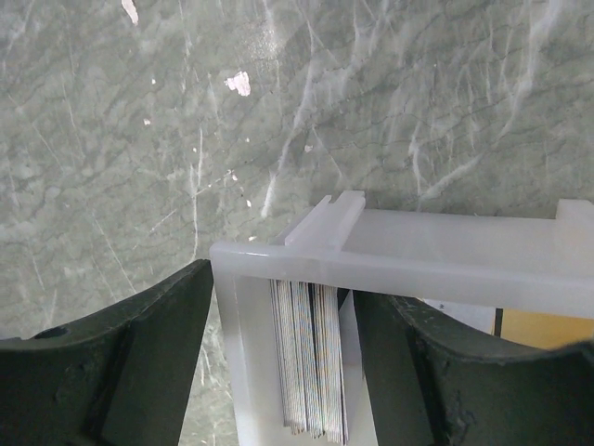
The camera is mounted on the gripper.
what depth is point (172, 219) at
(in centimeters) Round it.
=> 23cm
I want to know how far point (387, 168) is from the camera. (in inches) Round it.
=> 7in
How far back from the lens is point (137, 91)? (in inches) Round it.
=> 8in
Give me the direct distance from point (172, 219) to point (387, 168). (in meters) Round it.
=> 0.13m
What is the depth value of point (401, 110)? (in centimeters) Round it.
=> 16cm
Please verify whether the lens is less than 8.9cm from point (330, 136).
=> No
